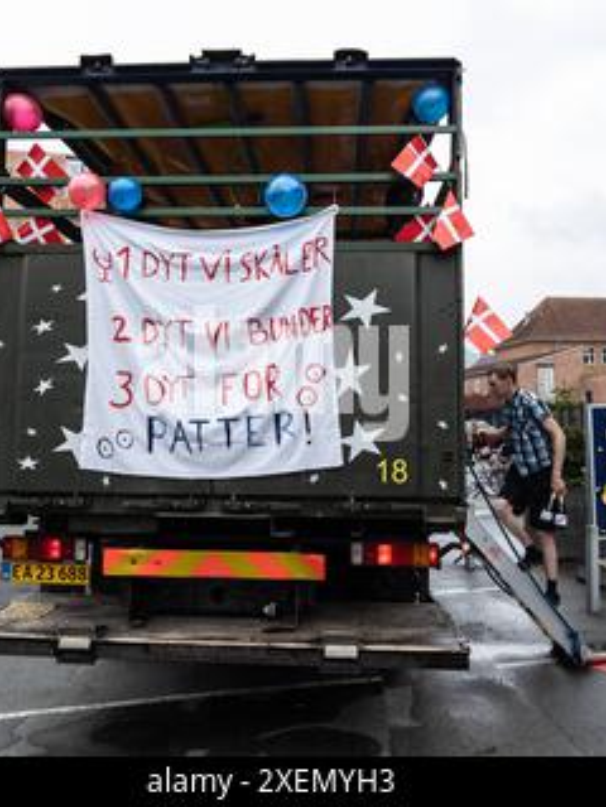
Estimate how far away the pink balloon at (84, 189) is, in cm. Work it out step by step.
Edge pixels: (66, 190), (106, 190)
Actual size ≈ 23.8 cm
Size in the image = 106 - 66 = 40 px
Focal length ≈ 760 px
Depth = focal length · actual size / size in the image = 760 · 23.8 / 40 = 452.2 cm
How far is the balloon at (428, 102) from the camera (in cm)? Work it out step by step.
Edge pixels: (430, 84), (430, 125)
Actual size ≈ 24.1 cm
Size in the image = 125 - 84 = 41 px
Depth = focal length · actual size / size in the image = 760 · 24.1 / 41 = 446.7 cm
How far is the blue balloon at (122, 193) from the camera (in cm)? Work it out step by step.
Edge pixels: (124, 176), (124, 214)
Actual size ≈ 22.6 cm
Size in the image = 214 - 176 = 38 px
Depth = focal length · actual size / size in the image = 760 · 22.6 / 38 = 452.0 cm
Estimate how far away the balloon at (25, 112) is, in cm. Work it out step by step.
Edge pixels: (22, 93), (23, 132)
Actual size ≈ 23.7 cm
Size in the image = √((23 - 22)² + (132 - 93)²) = 39 px
Depth = focal length · actual size / size in the image = 760 · 23.7 / 39 = 461.8 cm
